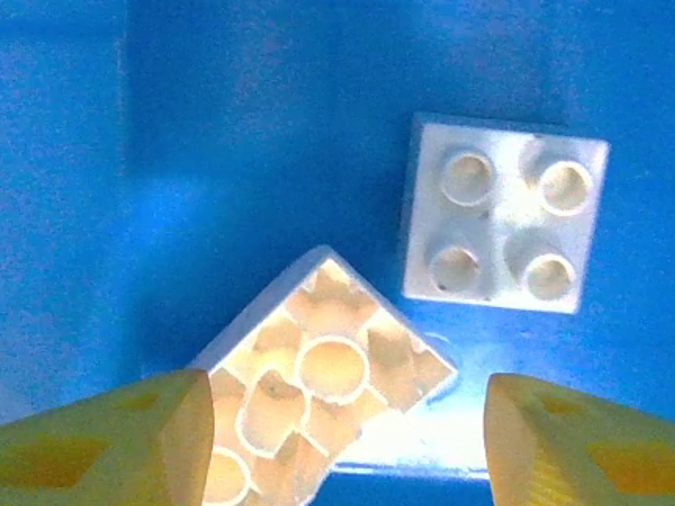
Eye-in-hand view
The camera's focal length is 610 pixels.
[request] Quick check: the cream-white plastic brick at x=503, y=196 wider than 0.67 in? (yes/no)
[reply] Yes.
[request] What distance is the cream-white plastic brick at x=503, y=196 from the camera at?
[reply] It's roughly 4.2 in from the lens.
